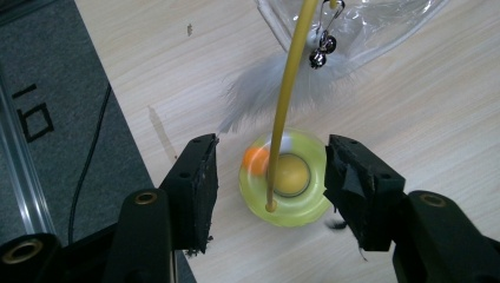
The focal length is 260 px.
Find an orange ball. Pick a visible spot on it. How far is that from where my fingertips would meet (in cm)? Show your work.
Where the fingertips would meet: pixel (273, 156), depth ~ 11.2 cm
Orange ball: pixel (256, 157), depth ~ 22.5 cm
Ahead = object depth - fingertip depth = 22.5 - 11.2 = 11.3 cm
Right of the fingertips ~ -0.4 cm
Down from the fingertips ~ 0.8 cm
Distance = sqrt(ahead**2 + right**2 + down**2) = sqrt(11.3**2 + (-0.4)**2 + 0.8**2) = 11.3 cm
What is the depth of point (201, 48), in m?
0.298
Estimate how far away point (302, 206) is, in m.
0.215
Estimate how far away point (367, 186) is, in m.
0.076
